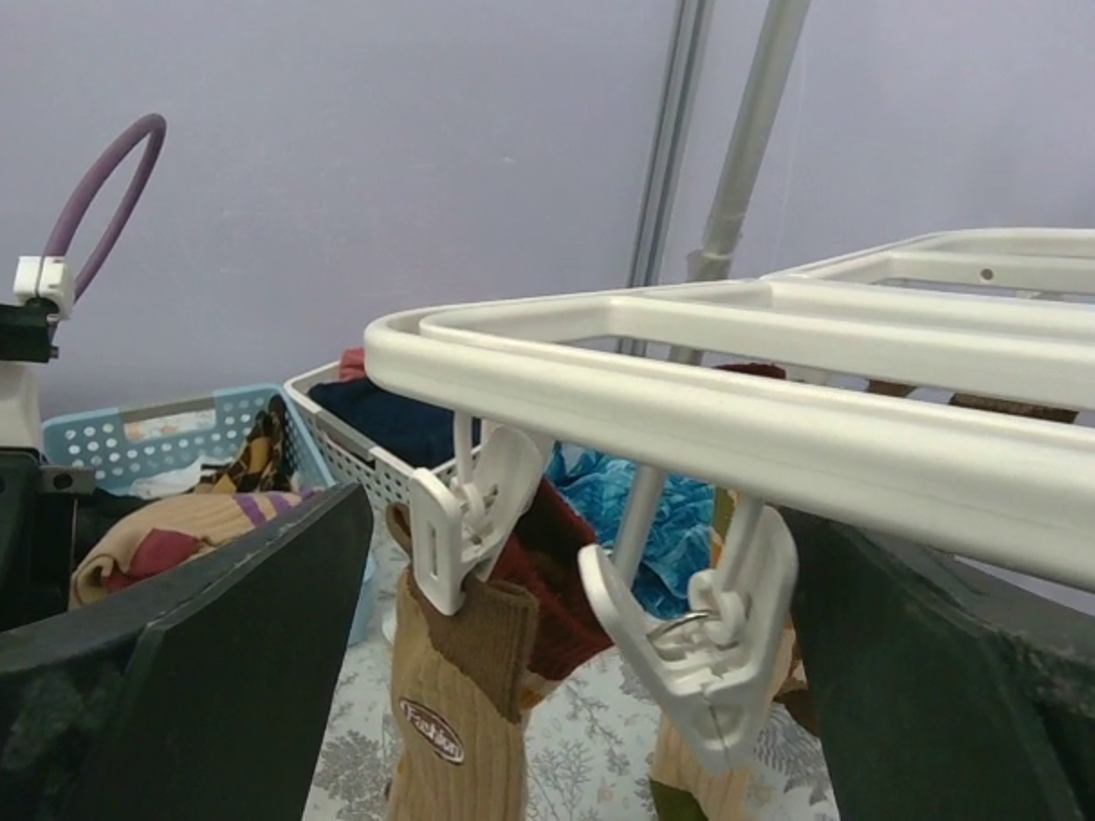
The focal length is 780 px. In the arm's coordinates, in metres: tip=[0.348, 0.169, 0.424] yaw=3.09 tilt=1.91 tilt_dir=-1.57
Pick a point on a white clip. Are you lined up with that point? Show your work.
White clip: at (462, 513)
Spot straight below the gripper: (569, 492)
Error right in the picture ~ -0.021 m
Error up in the picture ~ 0.017 m (measured parallel to the ground, though from here the point appears below the landing spot)
Picture right, in the arm's axes = (cos(yaw), sin(yaw)) = (cos(3.09), sin(3.09)) = (-0.999, 0.052)
Picture up, in the arm's axes = (-sin(yaw), cos(yaw)) = (-0.052, -0.999)
Move = error right * picture right + error up * picture up = -0.021 * (-0.999, 0.052) + 0.017 * (-0.052, -0.999) = (0.020, -0.018) m
New position = tip + move = (0.348, 0.169) + (0.020, -0.018) = (0.368, 0.151) m
Distance to move = sqrt(0.020**2 + (-0.018)**2) = 0.027 m
Lined up (within 0.02 m)? 0.027 >= 0.02, so no
